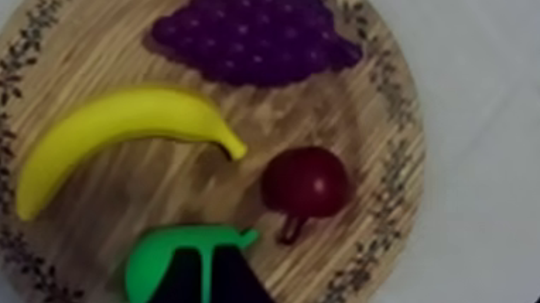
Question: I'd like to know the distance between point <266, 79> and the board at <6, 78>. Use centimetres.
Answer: It's about 18.9 cm.

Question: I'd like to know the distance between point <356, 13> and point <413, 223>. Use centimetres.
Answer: It's about 16.7 cm.

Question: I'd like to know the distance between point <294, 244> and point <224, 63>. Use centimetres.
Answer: It's about 14.0 cm.

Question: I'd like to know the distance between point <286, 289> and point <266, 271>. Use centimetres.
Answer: It's about 2.0 cm.

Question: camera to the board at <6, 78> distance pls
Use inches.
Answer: 14.2 in or so.

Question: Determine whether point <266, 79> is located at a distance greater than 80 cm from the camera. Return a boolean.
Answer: false

